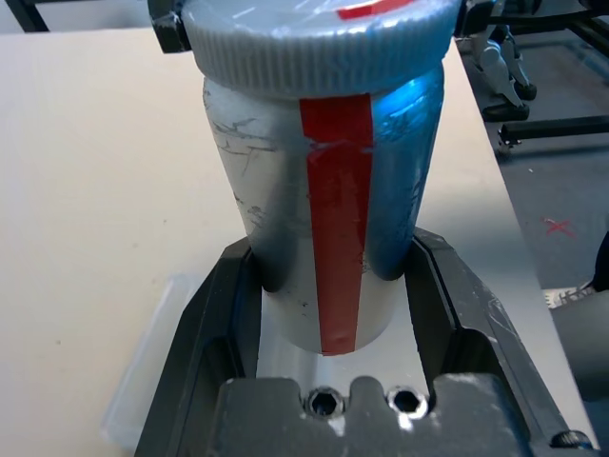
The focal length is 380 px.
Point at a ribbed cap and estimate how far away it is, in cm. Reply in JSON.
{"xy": [276, 48], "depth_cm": 5.8}
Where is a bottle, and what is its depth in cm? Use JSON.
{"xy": [324, 89], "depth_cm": 6.2}
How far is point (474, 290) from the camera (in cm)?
8.8
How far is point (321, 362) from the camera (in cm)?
21.9
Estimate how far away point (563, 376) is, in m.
0.205
